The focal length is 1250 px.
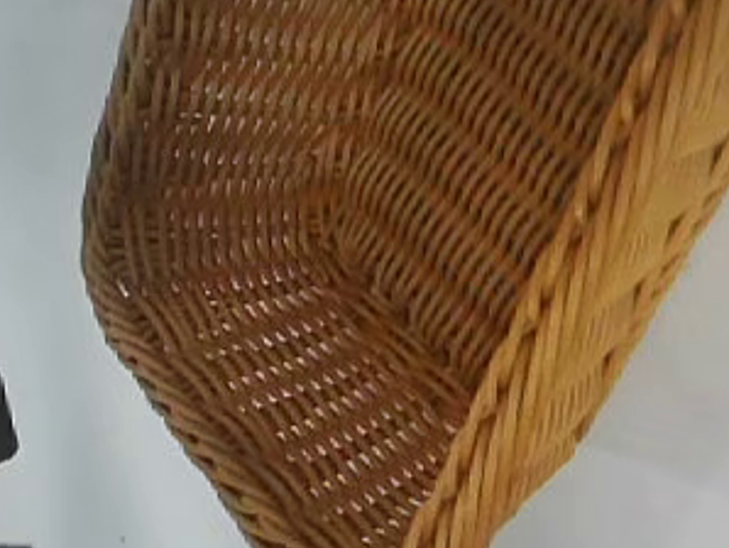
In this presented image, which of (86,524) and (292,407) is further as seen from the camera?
(86,524)

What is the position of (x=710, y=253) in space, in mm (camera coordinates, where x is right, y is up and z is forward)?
(90, 5, 319)

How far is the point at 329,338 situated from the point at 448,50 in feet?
0.31

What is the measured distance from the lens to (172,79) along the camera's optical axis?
0.36m

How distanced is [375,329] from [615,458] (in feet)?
0.29

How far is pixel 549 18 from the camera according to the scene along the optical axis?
0.34 meters

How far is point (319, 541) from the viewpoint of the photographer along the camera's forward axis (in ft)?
1.05

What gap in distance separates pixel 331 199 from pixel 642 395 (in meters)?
0.13

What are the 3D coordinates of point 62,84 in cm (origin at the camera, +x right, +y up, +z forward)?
(-13.8, 8.7, 59.9)

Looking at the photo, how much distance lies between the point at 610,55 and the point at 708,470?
0.11 m

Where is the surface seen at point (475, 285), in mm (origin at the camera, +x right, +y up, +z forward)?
(33, -3, 371)

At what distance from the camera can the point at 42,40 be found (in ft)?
2.00

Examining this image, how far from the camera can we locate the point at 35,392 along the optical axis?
0.65m

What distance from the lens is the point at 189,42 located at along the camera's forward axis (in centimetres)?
35.7

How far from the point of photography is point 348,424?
0.37 m

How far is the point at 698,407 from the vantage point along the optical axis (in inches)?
12.78

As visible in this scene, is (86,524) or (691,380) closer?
(691,380)

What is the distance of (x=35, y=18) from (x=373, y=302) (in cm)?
29.3

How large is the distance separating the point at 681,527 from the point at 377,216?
0.14 m

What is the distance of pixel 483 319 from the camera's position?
369 millimetres
